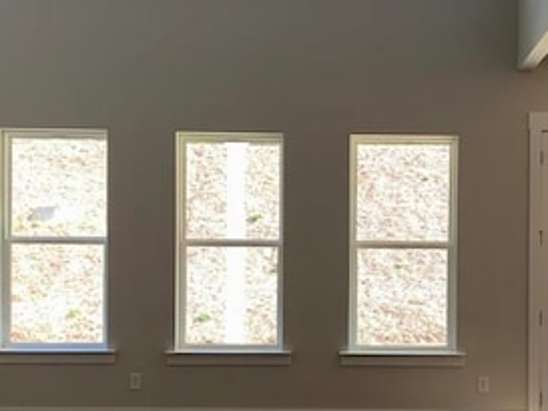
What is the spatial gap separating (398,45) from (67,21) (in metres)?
2.40

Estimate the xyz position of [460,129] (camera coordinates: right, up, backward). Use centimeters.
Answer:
(136, 56, -648)

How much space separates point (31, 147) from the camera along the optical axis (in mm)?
6949

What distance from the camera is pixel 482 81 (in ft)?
21.2

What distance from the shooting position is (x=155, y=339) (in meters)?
6.70

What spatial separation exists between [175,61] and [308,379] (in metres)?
2.52

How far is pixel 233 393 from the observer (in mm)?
6612

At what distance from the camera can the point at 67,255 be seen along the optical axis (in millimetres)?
6862

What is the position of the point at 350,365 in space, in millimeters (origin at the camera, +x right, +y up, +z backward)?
(557, -1174, -6511)

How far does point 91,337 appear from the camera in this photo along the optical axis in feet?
22.4

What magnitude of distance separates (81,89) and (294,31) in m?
1.60

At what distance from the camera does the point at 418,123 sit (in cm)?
653

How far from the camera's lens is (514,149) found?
6.43 meters

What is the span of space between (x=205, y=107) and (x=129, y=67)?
62cm

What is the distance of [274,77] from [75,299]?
2.19 m

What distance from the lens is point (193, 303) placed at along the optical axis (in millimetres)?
6772

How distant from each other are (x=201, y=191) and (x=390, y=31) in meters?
1.82

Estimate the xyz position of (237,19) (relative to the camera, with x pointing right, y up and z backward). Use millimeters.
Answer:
(-248, 1356, -6717)
